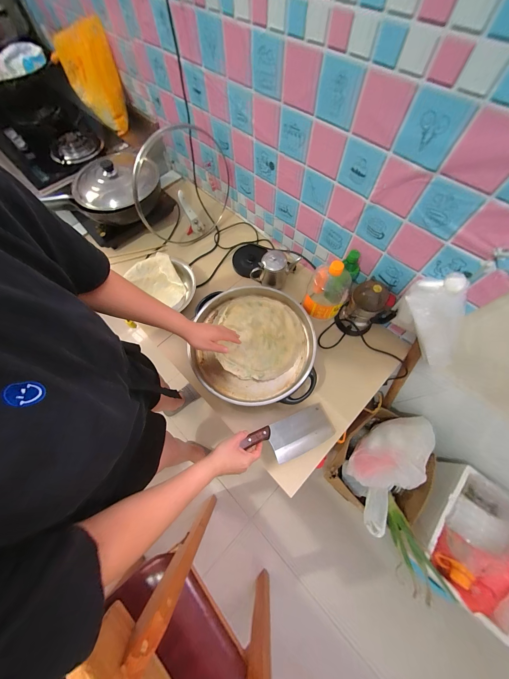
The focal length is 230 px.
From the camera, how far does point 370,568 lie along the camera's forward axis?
102.4 cm

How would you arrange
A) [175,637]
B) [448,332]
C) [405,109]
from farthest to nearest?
1. [175,637]
2. [448,332]
3. [405,109]

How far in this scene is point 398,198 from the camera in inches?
19.66

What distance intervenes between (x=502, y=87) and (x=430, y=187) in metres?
0.139

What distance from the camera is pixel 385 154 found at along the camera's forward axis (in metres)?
0.460

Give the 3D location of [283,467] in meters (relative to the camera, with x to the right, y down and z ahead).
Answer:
(0.080, 0.358, 0.640)

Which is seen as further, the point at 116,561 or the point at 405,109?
the point at 405,109

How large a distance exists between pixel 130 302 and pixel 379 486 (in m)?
0.996

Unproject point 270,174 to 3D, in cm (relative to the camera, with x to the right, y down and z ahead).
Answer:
(5.1, -51.1, 70.9)

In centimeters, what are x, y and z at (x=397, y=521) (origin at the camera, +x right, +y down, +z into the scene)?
(53.2, 67.7, 85.2)

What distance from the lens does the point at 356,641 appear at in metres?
0.932

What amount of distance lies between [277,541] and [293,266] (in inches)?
49.67

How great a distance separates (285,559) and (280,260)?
1321 millimetres

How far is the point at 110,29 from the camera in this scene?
2.607ft

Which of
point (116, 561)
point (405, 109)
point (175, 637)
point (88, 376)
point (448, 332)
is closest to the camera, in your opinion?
point (88, 376)

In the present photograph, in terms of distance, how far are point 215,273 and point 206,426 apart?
85.4 centimetres

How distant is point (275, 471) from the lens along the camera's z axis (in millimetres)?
637

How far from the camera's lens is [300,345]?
2.243ft

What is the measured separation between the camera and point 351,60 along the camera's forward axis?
1.337ft

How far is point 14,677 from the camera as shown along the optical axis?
191 millimetres

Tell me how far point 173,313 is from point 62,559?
385mm

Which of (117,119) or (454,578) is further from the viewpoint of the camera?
(117,119)

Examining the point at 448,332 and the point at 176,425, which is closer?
the point at 448,332
